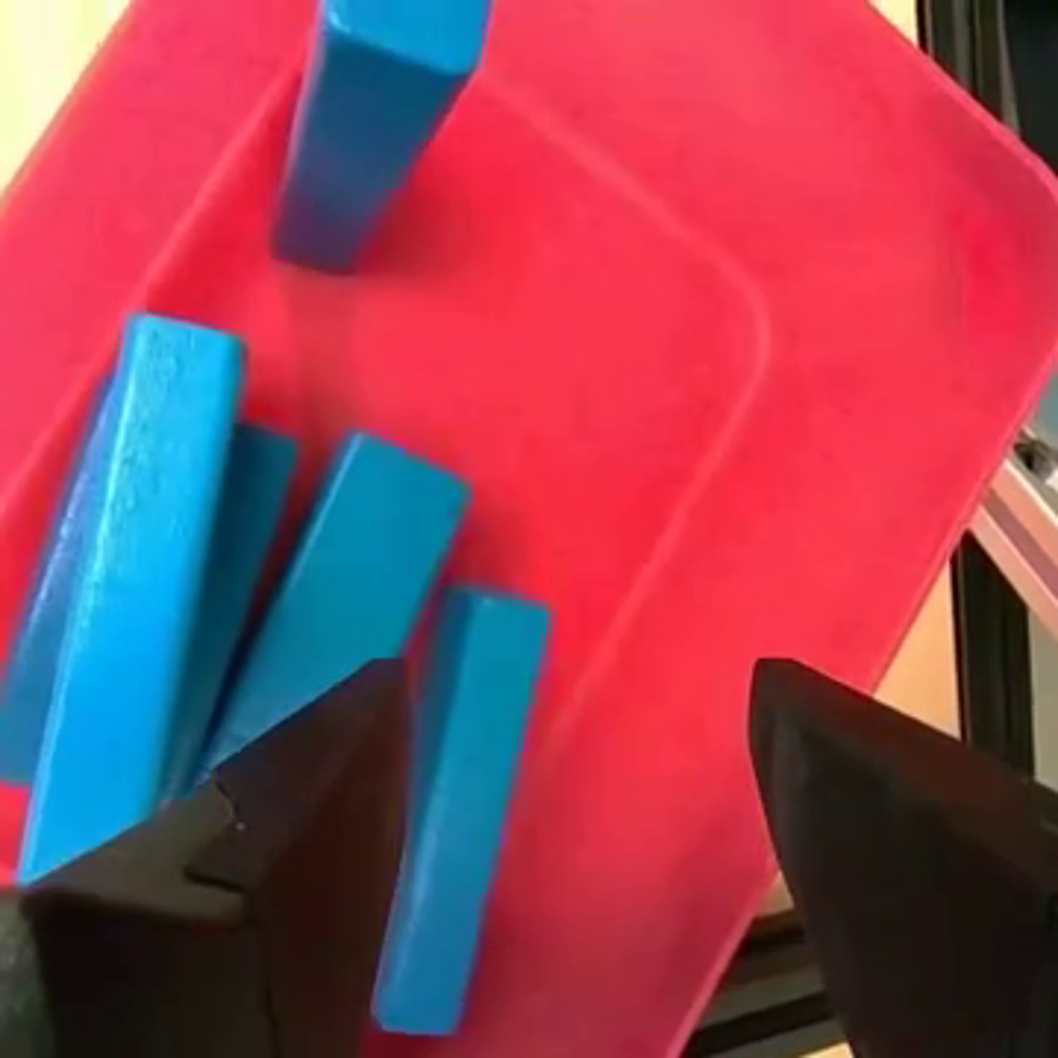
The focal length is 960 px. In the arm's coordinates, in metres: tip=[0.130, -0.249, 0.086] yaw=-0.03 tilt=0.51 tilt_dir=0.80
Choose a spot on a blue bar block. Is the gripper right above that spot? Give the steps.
Blue bar block: at (492, 633)
Spot straight below the gripper: (435, 659)
Offset right in the picture ≈ 0.010 m
Offset up in the picture ≈ 0.004 m
Picture right, in the arm's axes = (cos(yaw), sin(yaw)) = (cos(-0.03), sin(-0.03)) = (1.000, -0.030)
Picture up, in the arm's axes = (-sin(yaw), cos(yaw)) = (0.030, 1.000)
Move = offset right * picture right + offset up * picture up = 0.010 * (1.000, -0.030) + 0.004 * (0.030, 1.000) = (0.010, 0.004) m
Target = tip + move = (0.130, -0.249) + (0.010, 0.004) = (0.140, -0.245) m
Distance to move = sqrt(0.010^2 + 0.004^2) = 0.011 m
Lined up (within 0.02 m)? 0.011 < 0.02, so yes
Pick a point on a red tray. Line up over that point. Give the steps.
Red tray: at (700, 318)
Spot straight below the gripper: (435, 659)
Offset right in the picture ≈ 0.061 m
Offset up in the picture ≈ 0.066 m
Picture right, in the arm's axes = (cos(yaw), sin(yaw)) = (cos(-0.03), sin(-0.03)) = (1.000, -0.030)
Picture up, in the arm's axes = (-sin(yaw), cos(yaw)) = (0.030, 1.000)
Move = offset right * picture right + offset up * picture up = 0.061 * (1.000, -0.030) + 0.066 * (0.030, 1.000) = (0.063, 0.064) m
Target = tip + move = (0.130, -0.249) + (0.063, 0.064) = (0.193, -0.185) m
Distance to move = sqrt(0.063^2 + 0.064^2) = 0.090 m
Lined up already (within 0.02 m)? 0.090 >= 0.02, so no
